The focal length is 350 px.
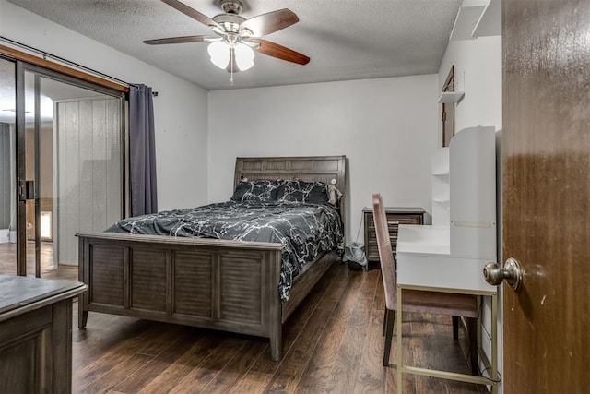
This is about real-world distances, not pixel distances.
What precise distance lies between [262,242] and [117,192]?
7.89 feet

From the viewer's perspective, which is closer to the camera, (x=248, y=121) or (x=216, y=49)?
(x=216, y=49)

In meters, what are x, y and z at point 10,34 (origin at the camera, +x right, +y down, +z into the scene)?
(-2.20, -1.26, 2.73)

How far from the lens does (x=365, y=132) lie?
479 cm

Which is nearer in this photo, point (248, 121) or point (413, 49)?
point (413, 49)

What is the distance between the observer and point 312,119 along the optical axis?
4.98 m

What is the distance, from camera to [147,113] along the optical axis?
3984 millimetres

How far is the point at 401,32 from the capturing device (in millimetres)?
3309

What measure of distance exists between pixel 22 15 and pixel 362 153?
3.78 meters

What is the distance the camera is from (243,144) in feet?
17.4

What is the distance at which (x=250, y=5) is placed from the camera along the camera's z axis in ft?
9.05

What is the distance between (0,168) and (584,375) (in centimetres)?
355

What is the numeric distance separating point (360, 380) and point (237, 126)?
4187 mm

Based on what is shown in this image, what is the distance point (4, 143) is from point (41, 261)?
1032 mm

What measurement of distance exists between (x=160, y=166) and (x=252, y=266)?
275 centimetres

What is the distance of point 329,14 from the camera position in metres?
2.93

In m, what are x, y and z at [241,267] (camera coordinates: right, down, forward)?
(-0.33, 0.44, 2.22)

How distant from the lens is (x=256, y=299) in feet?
7.16

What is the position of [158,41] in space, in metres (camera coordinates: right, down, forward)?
(-1.06, -1.21, 2.75)

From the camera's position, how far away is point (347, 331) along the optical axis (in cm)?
254

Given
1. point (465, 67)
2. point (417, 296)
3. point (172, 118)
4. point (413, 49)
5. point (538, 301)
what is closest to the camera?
point (538, 301)

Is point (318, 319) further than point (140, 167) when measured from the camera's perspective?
No

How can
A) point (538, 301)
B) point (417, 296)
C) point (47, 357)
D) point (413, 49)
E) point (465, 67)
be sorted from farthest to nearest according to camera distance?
1. point (413, 49)
2. point (465, 67)
3. point (417, 296)
4. point (47, 357)
5. point (538, 301)
